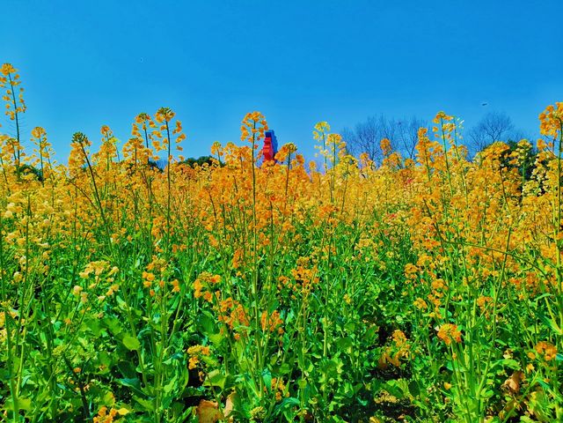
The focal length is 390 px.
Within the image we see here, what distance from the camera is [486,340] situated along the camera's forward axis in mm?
2252

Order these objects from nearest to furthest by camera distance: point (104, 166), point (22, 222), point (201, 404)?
1. point (22, 222)
2. point (201, 404)
3. point (104, 166)

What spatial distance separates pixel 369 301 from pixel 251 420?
1968mm

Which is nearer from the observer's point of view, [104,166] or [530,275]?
[530,275]

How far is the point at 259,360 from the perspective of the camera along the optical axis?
214 cm

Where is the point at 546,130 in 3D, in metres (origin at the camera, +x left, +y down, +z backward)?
(-1.38, -0.42, -2.01)

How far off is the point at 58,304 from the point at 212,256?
1.17 meters

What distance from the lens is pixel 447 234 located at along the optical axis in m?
2.40

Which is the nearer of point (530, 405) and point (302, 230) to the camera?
point (530, 405)

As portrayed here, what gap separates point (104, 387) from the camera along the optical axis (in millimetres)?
2285

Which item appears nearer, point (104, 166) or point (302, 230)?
point (104, 166)

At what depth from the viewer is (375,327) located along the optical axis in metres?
2.81

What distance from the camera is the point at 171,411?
6.82 ft

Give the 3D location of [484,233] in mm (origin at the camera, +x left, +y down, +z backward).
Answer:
(-1290, 137, -2463)

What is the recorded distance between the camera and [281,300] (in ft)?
11.7

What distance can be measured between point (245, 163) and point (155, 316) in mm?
1222

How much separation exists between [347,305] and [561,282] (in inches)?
64.5

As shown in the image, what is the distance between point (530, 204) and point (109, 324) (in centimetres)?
297

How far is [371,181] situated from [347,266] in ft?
9.13

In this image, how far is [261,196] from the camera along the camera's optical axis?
253 cm

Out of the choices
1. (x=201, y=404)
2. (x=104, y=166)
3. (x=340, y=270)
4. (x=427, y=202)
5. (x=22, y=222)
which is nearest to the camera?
(x=22, y=222)

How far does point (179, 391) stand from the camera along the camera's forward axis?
216 centimetres

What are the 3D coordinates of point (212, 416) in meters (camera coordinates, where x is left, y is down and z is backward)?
(0.38, 1.11, -2.11)
